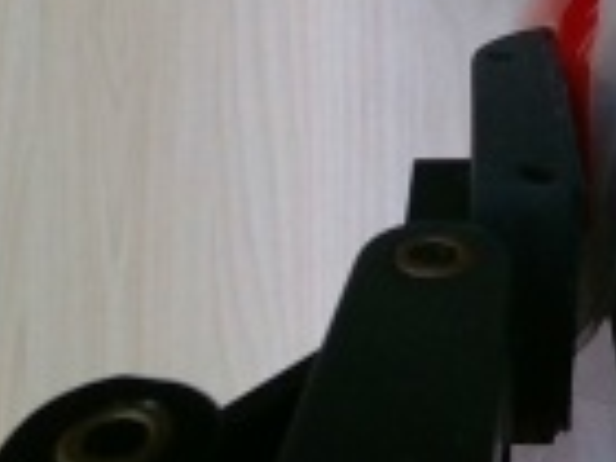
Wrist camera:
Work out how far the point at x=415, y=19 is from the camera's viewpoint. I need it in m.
Approx. 0.411 meters.
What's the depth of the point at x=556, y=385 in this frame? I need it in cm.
Approx. 8.7 centimeters.
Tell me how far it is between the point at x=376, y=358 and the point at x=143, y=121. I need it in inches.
Approx. 16.9 inches.
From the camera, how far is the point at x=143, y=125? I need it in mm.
Approx. 483 millimeters.
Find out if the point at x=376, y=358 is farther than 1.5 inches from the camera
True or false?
True.
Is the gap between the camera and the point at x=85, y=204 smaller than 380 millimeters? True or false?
False.
